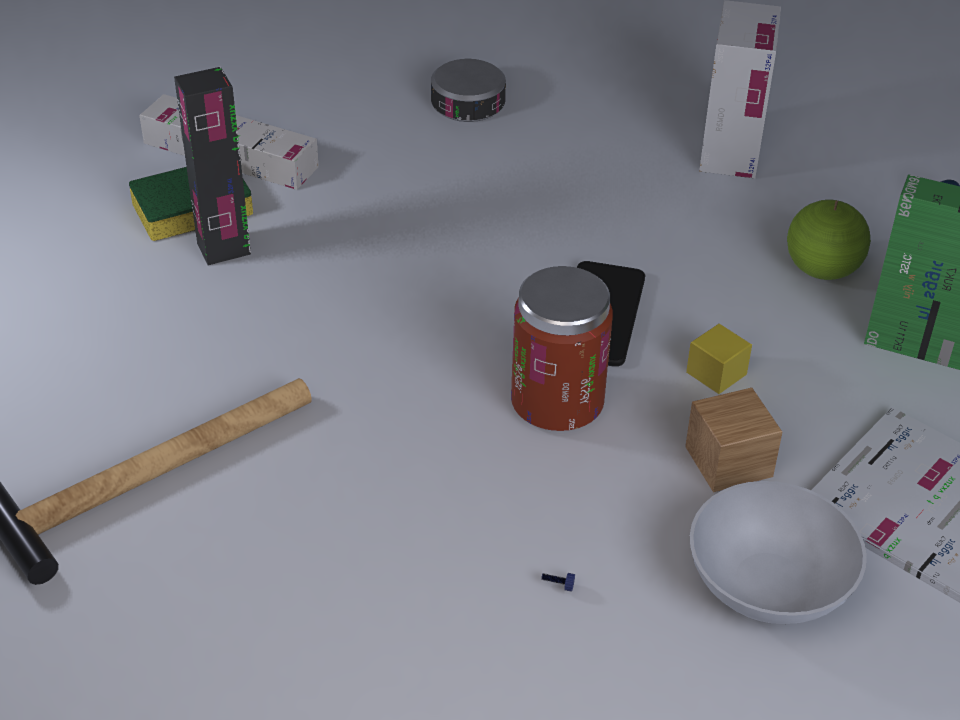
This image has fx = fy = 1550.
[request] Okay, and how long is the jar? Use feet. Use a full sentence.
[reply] End to end, the jar spans about 0.5 feet.
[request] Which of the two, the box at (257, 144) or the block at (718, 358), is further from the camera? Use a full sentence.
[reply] When the box at (257, 144) and the block at (718, 358) are compared by camera distance, the farther is the box.
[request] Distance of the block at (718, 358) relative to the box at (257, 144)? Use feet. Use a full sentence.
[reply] The distance of the box at (257, 144) from the block at (718, 358) is about 1.8 feet.
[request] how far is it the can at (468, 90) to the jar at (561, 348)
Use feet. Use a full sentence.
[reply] A string stretched from the can at (468, 90) to the jar at (561, 348) would measure 1.7 feet.
